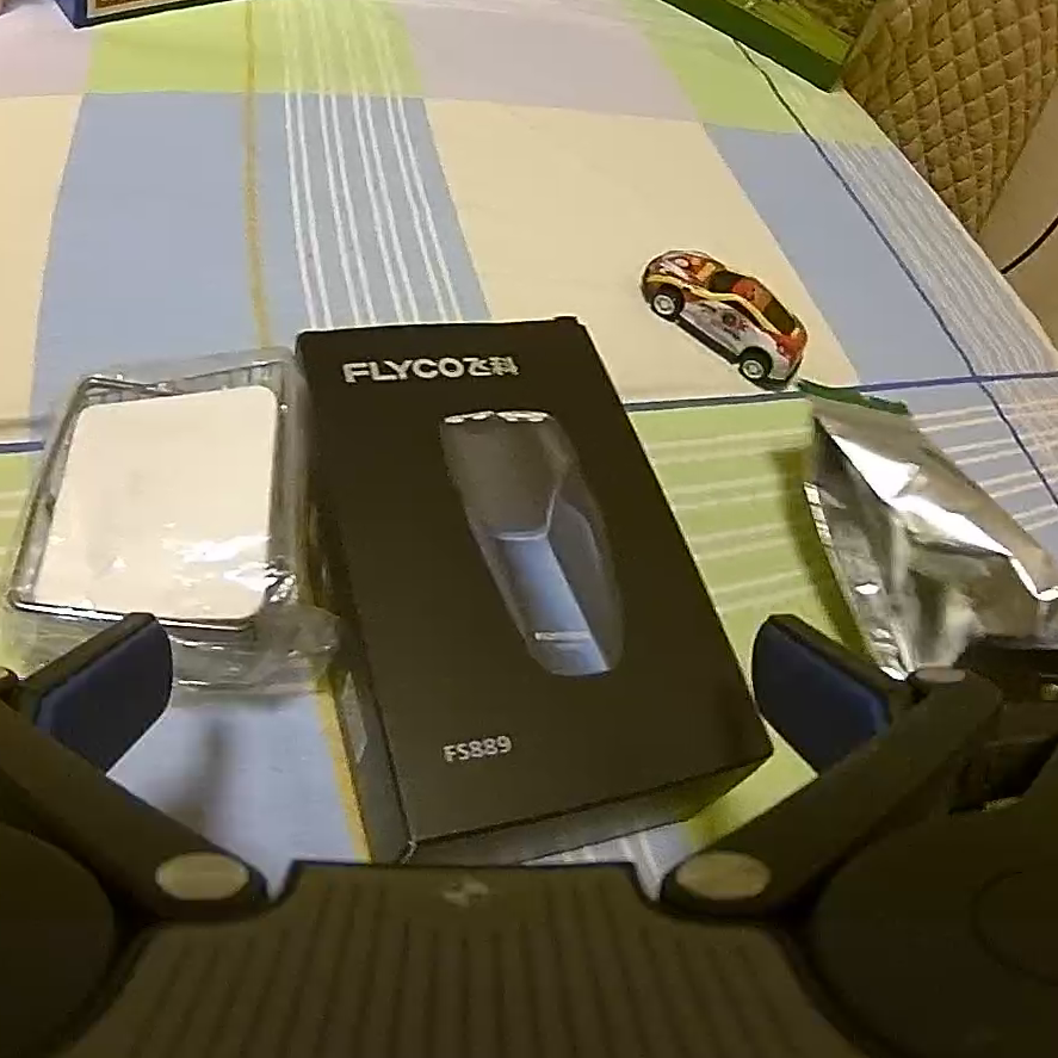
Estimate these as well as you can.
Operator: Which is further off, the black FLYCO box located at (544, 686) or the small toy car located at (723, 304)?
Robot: The small toy car.
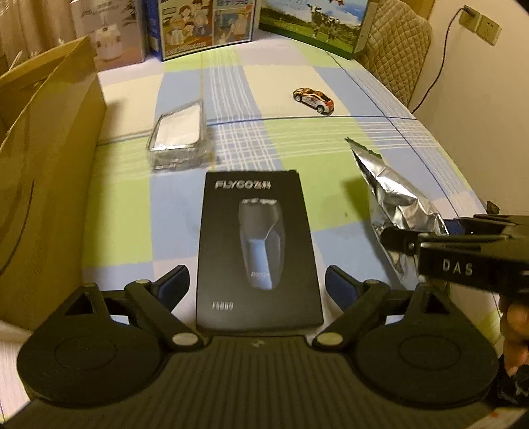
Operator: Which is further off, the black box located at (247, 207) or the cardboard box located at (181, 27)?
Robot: The cardboard box.
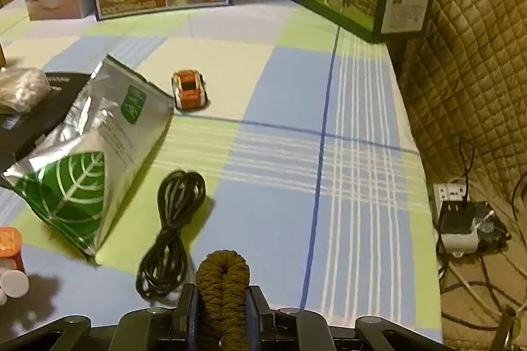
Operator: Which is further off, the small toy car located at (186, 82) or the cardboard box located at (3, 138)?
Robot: The small toy car.
